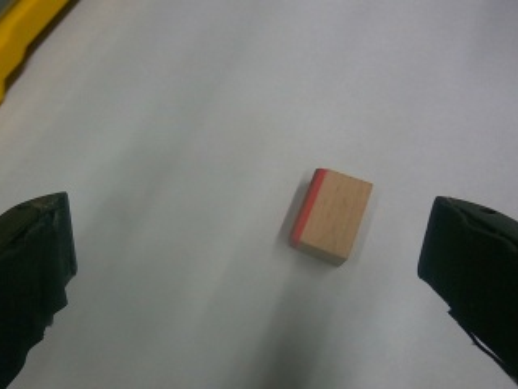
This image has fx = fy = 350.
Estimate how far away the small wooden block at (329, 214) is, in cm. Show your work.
Physical span ~ 2.3 cm
Endpoints: (303, 205), (358, 225)
Apparent span = sqrt((358 - 303)**2 + (225 - 205)**2) = 59 px
Distance from the camera = focal length * physical span / apparent span = 350 * 2.3 / 59 = 13.6 cm
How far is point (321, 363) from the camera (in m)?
0.140
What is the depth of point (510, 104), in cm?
17.1
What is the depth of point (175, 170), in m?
0.179
